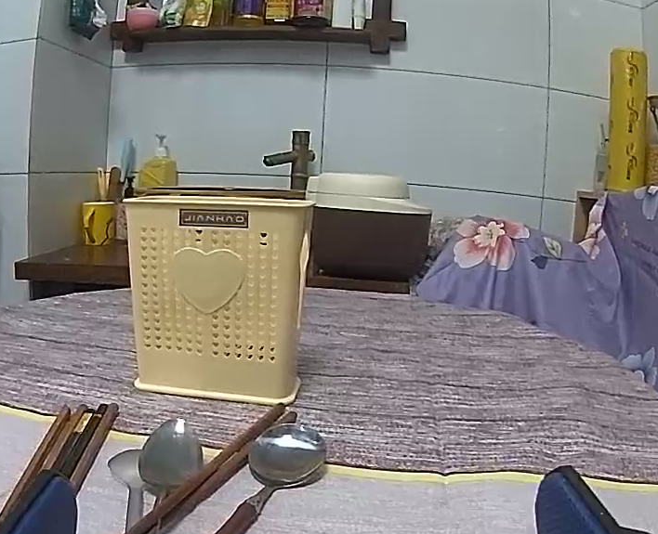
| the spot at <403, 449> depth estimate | 36.5 cm |
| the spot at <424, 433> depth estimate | 39.1 cm |
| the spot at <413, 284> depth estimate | 103.2 cm |
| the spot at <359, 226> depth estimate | 98.6 cm |
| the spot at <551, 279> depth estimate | 97.7 cm |
